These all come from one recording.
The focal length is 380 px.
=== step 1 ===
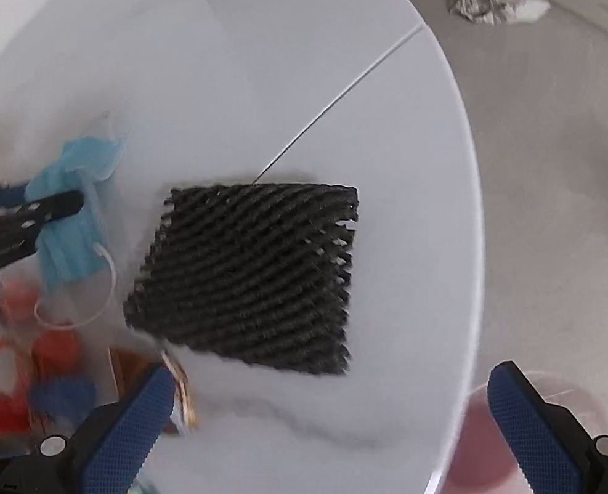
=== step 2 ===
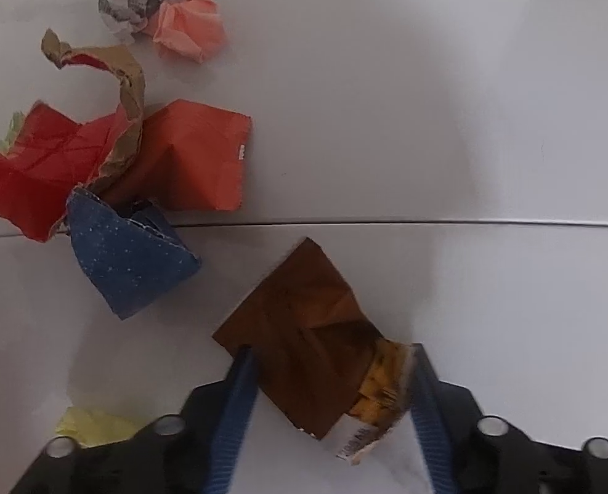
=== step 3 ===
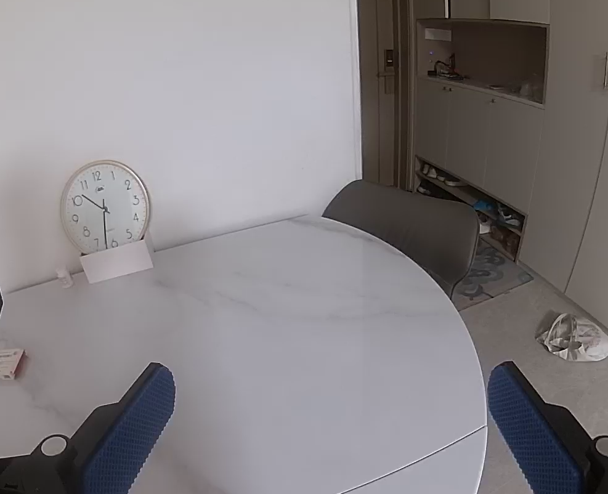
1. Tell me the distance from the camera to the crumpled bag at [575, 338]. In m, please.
Looks like 1.42 meters.
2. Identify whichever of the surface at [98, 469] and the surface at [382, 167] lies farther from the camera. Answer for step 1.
The surface at [382, 167].
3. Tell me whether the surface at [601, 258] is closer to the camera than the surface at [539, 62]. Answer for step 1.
yep
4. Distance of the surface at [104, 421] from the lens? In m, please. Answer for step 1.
The depth is 0.08 meters.
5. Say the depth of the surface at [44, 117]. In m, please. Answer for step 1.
It's about 0.37 meters away.
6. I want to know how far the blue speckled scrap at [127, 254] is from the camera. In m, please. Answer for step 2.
Maybe 0.10 meters.
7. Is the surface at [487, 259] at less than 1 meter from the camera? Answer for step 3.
nope
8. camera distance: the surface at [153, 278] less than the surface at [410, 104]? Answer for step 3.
yep
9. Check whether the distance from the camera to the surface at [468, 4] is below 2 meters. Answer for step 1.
yep
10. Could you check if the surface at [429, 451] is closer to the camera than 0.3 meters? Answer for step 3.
nope
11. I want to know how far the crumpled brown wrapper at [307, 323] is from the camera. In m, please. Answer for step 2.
Depth: 0.12 meters.
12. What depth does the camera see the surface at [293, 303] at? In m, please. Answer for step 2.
Depth: 0.13 meters.
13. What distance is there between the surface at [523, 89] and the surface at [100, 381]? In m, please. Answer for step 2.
It's about 0.23 meters.
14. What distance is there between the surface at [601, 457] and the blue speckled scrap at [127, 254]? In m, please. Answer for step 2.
They're about 0.13 meters apart.
